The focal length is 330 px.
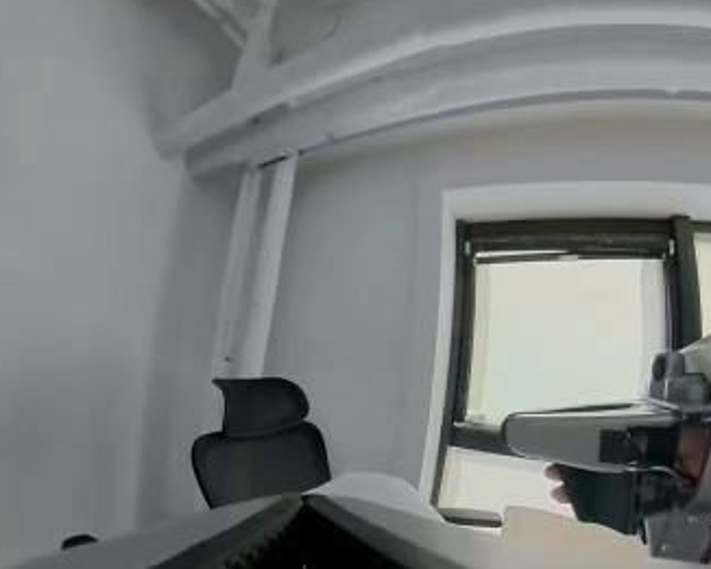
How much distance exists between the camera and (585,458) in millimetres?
163

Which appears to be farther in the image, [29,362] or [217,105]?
[217,105]

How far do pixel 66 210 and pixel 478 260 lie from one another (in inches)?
67.52

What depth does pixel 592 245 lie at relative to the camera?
49.82 inches

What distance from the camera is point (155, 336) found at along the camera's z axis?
132.1 cm

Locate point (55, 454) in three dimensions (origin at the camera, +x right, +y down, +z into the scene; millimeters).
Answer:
(-1136, 626, 833)

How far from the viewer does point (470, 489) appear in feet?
4.087

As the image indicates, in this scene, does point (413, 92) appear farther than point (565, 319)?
No

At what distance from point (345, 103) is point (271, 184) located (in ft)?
1.544

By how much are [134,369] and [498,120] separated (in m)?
1.826

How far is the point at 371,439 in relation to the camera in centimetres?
112.7

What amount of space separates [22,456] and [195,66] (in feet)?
6.799

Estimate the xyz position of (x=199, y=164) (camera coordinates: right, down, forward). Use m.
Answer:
(-0.756, -0.623, 1.512)

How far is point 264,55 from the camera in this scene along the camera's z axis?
52.46 inches

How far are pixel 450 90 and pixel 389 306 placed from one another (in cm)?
77.2

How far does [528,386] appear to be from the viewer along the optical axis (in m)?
1.278

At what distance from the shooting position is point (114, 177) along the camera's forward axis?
1.179 meters

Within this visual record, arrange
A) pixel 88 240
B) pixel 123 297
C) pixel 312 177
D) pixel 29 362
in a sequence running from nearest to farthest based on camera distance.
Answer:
pixel 29 362 < pixel 88 240 < pixel 123 297 < pixel 312 177

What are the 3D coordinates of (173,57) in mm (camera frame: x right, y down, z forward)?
(-901, -1245, 1441)

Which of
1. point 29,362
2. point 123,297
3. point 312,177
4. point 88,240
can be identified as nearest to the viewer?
point 29,362

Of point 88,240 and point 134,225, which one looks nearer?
point 88,240

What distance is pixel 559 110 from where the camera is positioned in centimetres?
112.0

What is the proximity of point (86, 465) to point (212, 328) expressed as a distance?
0.918m
